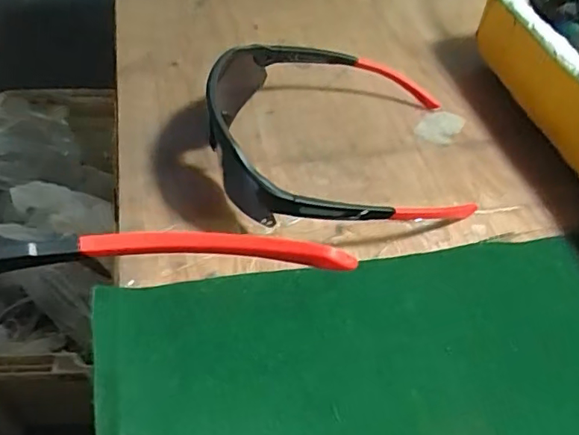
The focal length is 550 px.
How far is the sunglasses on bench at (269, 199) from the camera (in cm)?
37.2
